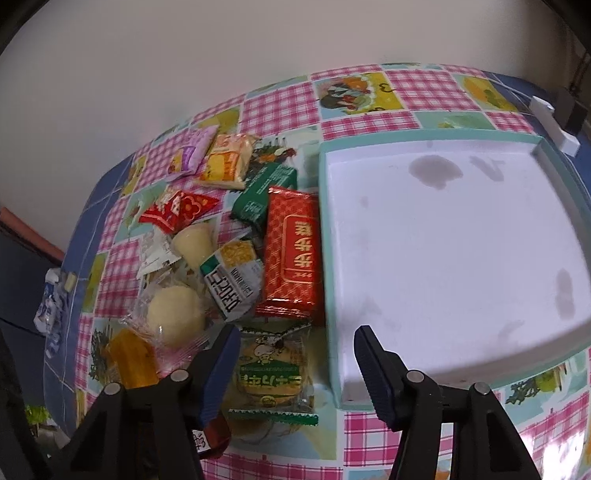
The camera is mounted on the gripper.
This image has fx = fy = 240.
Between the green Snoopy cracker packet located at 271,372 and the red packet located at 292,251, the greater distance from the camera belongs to the red packet.
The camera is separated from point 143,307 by 185 millimetres.
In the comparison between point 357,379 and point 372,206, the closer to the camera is point 357,379.
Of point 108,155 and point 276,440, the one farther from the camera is point 108,155.
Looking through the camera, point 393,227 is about 192 millimetres away.
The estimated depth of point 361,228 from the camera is 200 millimetres.
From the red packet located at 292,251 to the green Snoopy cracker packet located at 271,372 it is 91 millimetres.
